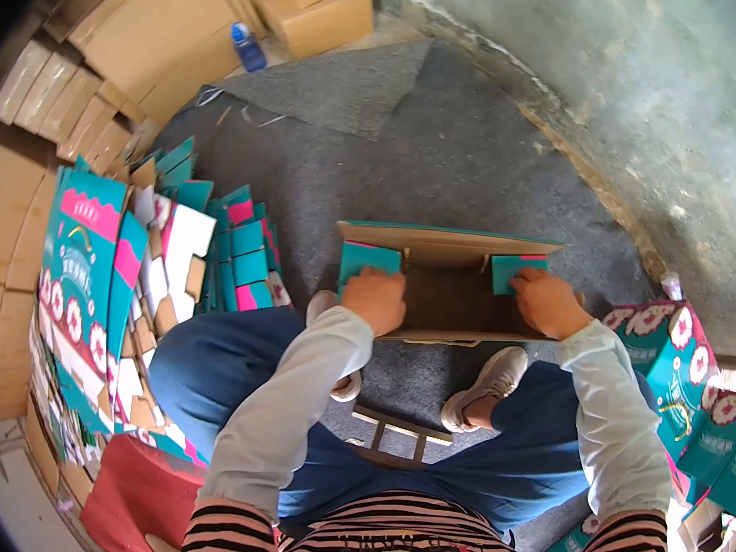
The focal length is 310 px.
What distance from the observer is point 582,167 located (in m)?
0.679

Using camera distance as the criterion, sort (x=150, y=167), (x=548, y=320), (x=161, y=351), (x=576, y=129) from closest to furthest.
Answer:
(x=161, y=351) → (x=548, y=320) → (x=150, y=167) → (x=576, y=129)

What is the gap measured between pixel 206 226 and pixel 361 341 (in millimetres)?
294

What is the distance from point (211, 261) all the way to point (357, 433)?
1.648 ft

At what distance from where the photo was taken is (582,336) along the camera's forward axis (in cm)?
28.1

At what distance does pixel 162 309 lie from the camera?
441mm

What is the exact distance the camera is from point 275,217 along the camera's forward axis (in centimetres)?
74.9

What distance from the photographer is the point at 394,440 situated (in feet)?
2.146

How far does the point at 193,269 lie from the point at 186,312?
70 millimetres

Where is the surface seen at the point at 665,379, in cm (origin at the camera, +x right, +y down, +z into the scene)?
(57.1, 19.8, 35.7)

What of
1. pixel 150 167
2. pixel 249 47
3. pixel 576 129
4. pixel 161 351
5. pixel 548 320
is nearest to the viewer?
pixel 161 351

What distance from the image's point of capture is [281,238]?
0.748 meters

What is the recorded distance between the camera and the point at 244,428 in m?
0.252

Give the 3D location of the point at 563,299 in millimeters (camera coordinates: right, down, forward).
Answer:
(234, 26, 317)

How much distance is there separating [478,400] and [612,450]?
0.389 metres

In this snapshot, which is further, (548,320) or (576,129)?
(576,129)

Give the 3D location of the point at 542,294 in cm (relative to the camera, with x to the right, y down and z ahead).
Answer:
(21.9, 2.2, 34.2)

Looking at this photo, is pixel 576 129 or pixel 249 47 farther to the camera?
pixel 249 47

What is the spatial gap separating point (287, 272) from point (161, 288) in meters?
0.328

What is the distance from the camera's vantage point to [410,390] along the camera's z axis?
669 millimetres

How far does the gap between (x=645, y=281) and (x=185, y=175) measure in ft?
4.025

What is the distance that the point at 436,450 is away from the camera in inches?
25.16
